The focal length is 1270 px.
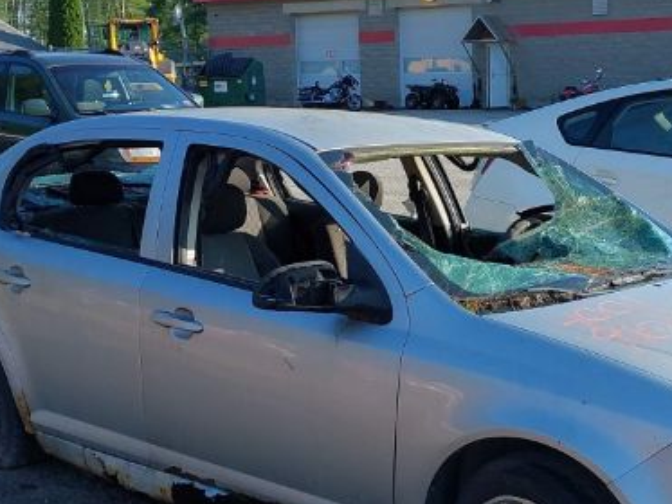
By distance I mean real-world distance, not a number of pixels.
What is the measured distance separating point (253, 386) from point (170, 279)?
604mm

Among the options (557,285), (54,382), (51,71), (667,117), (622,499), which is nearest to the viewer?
(622,499)

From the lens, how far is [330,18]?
144 ft

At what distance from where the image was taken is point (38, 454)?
18.6 feet

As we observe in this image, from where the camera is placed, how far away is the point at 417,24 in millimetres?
41487

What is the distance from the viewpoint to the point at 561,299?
401 cm

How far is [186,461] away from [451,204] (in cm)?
153

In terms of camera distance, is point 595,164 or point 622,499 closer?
point 622,499

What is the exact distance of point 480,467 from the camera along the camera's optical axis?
3722 millimetres

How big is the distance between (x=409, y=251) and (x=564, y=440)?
956 mm

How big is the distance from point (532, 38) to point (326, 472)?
35870 millimetres

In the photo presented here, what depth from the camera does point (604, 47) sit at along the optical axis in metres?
37.3

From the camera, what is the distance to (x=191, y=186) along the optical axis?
4808 mm

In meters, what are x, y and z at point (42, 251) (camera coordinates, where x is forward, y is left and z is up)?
(5.27, 1.17, 0.00)

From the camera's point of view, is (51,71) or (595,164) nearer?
(595,164)

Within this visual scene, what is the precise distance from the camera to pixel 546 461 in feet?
11.5

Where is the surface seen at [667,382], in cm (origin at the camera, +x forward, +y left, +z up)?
(336, -90, -35)

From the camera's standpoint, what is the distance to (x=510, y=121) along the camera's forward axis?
28.5ft

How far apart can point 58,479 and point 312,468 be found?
1.79 metres

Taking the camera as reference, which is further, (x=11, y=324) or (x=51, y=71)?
(x=51, y=71)

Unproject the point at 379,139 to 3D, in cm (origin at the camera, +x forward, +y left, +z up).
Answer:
(468, -16, 41)

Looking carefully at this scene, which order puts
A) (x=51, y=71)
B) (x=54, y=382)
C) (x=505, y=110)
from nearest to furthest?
(x=54, y=382)
(x=51, y=71)
(x=505, y=110)

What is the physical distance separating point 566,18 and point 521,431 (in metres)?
35.8
